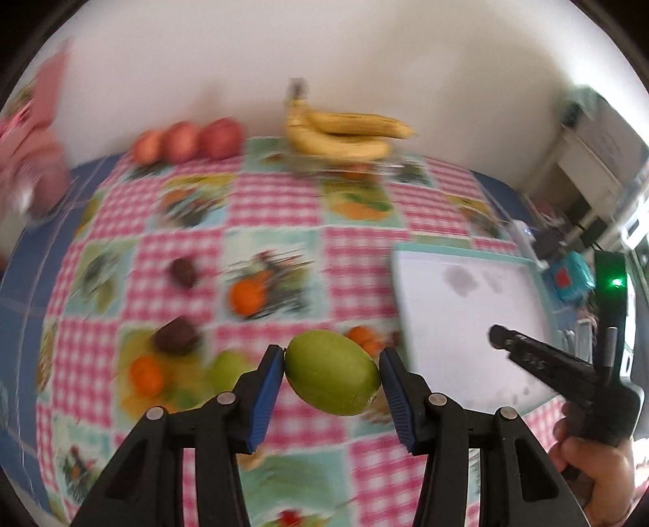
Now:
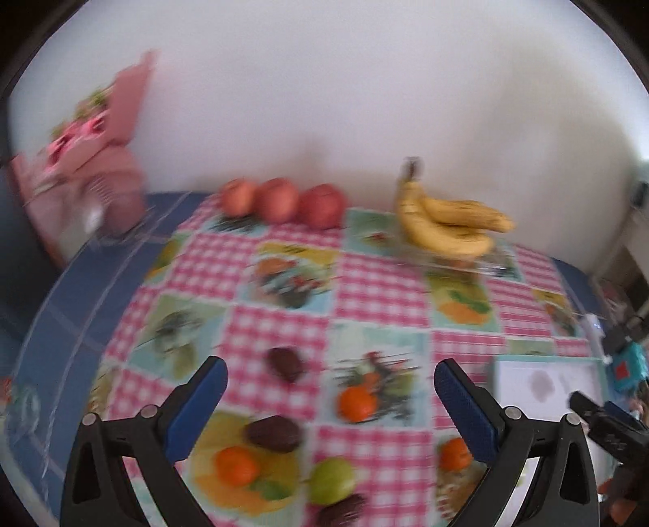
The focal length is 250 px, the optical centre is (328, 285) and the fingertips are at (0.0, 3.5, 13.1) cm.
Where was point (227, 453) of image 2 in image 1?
[137, 363]
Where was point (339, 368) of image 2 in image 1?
[232, 270]
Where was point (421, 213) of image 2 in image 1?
[307, 125]
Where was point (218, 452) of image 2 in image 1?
[131, 364]
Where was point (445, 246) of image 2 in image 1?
[331, 150]
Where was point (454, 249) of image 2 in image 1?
[343, 153]
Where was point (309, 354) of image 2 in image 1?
[205, 263]
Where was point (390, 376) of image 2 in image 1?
[282, 272]
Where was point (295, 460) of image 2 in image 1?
[195, 361]
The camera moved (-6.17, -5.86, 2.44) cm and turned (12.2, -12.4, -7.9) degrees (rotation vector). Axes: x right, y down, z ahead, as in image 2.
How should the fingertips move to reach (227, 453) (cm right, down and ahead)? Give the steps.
In image 1: (137, 363)
Lens distortion: too large to triangulate
Depth ≈ 16.8 cm
Right of the camera ≈ -8.8 cm
Down from the camera ≈ 14.7 cm
From the fingertips = (right, down, depth) - fingertips = (-8.8, 14.7, 16.8) - (0.0, 3.5, 13.1) = (-8.8, 11.2, 3.7) cm
Would closing now pinch that exact spot? no
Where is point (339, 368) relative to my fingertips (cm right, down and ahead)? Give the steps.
In image 1: (232, 270)
Lens distortion: too large to triangulate
Depth ≈ 26.1 cm
Right of the camera ≈ 1.2 cm
Down from the camera ≈ 9.0 cm
From the fingertips = (right, down, depth) - fingertips = (1.2, 9.0, 26.1) - (0.0, 3.5, 13.1) = (1.2, 5.5, 13.0) cm
Would closing now pinch that exact spot? no
